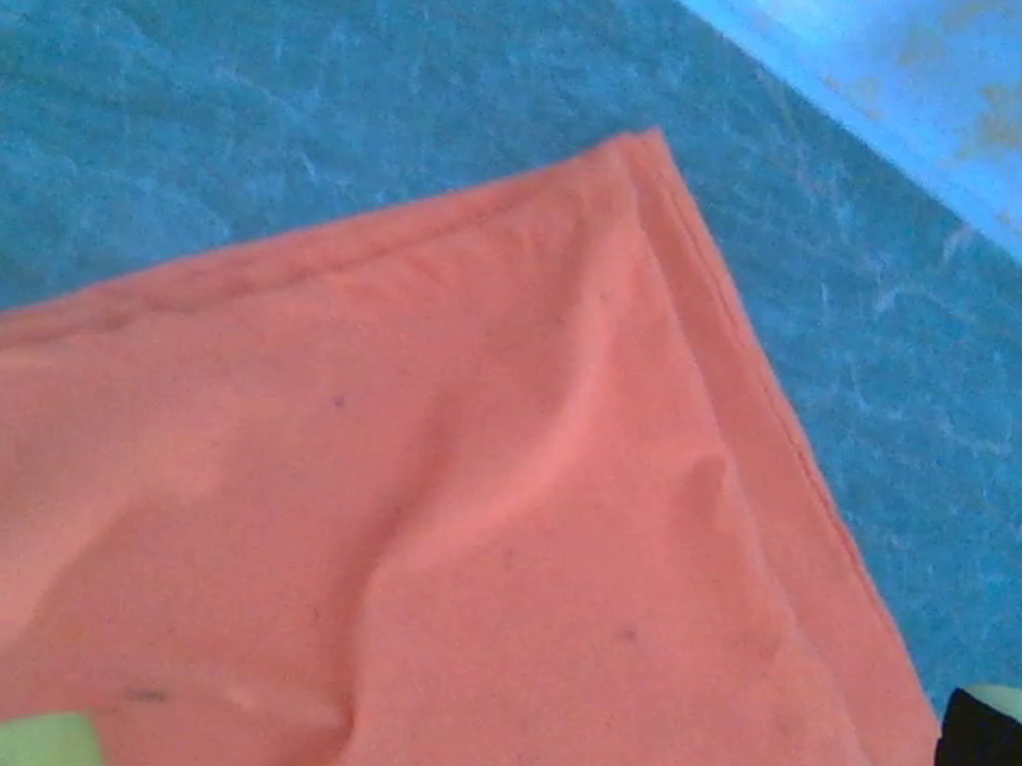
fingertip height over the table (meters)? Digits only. 0.204
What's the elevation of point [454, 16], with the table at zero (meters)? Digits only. 0.000
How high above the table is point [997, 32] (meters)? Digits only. 0.062
